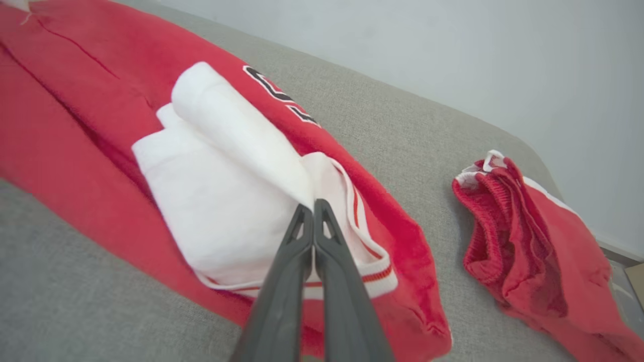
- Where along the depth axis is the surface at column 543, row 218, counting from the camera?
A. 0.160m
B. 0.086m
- A. 0.160m
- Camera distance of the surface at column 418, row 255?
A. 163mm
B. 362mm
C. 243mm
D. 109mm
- A. 163mm
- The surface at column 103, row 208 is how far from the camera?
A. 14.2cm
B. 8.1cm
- A. 14.2cm
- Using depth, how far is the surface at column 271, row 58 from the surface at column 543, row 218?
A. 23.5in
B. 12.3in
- B. 12.3in
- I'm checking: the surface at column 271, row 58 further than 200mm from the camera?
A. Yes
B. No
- A. Yes
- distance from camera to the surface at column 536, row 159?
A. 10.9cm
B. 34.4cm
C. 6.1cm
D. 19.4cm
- B. 34.4cm
